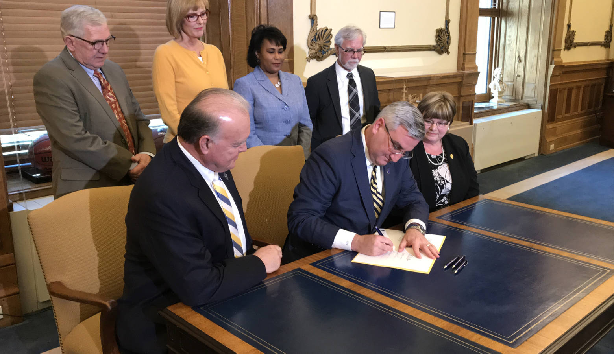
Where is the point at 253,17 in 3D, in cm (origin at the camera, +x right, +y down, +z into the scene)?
(-41, -122, 391)

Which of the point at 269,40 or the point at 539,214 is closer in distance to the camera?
the point at 539,214

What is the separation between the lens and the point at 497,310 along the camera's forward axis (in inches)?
58.0

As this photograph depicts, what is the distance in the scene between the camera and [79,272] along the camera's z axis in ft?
5.97

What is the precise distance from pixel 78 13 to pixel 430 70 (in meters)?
4.35

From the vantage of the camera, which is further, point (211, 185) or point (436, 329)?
point (211, 185)

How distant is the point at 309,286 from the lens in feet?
5.32

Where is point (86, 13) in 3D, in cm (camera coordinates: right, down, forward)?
(-100, -75, 233)

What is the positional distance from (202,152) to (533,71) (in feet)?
23.6

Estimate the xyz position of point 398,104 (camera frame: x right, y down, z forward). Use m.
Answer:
(0.38, -0.30, 2.11)

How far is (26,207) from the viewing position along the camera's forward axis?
300 cm

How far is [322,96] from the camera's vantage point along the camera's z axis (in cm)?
355

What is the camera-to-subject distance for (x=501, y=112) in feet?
23.6

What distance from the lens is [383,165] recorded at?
7.36ft

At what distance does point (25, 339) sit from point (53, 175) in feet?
3.03

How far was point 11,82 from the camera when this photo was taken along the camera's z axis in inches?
121

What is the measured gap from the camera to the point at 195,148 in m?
1.66

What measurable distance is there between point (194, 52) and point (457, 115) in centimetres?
422

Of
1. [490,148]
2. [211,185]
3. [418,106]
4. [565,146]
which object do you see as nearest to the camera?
[211,185]

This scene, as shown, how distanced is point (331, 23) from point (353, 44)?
1.32 m

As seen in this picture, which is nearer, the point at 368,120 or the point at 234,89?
the point at 234,89

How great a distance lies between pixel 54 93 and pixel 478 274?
198 cm

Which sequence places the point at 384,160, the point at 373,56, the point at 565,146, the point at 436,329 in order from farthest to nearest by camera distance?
the point at 565,146 > the point at 373,56 > the point at 384,160 > the point at 436,329
